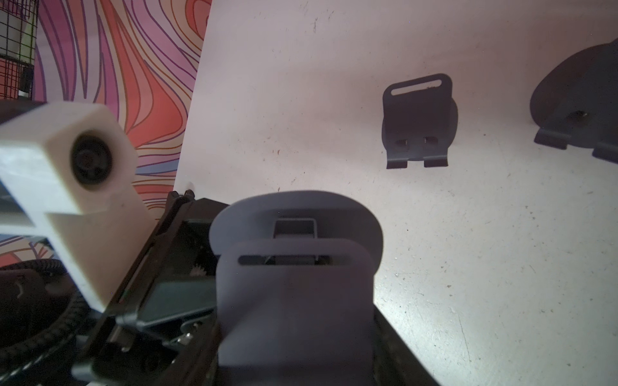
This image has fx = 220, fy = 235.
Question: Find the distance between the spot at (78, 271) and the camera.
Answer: 9.4 centimeters

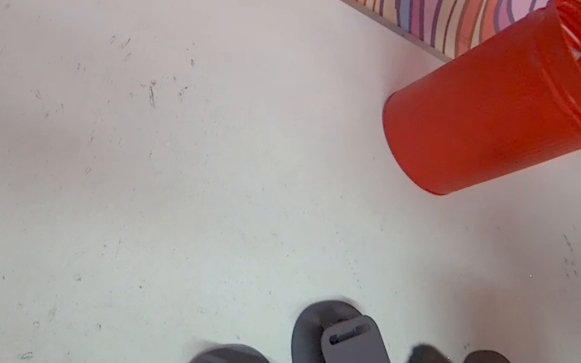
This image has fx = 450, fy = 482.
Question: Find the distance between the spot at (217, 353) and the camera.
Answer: 30.4 centimeters

